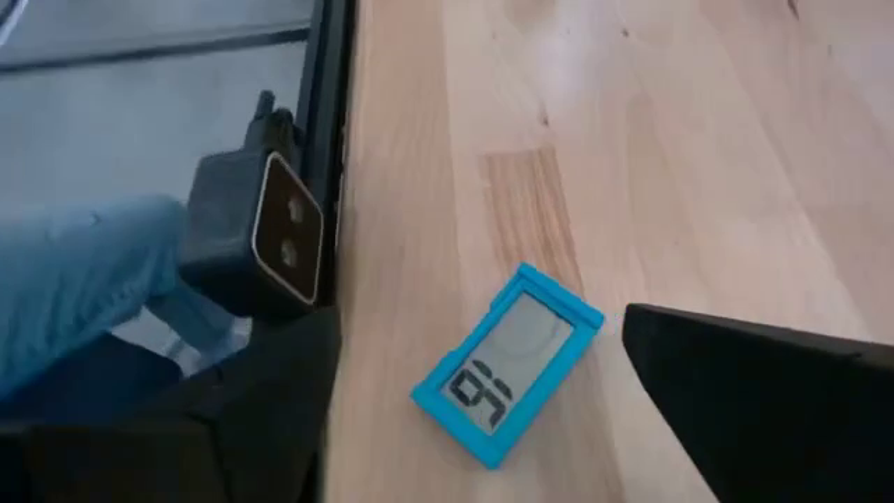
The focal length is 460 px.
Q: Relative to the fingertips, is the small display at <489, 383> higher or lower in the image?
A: Lower.
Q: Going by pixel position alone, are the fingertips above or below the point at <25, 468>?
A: Above.
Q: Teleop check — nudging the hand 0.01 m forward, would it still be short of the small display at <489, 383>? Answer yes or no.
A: Yes.
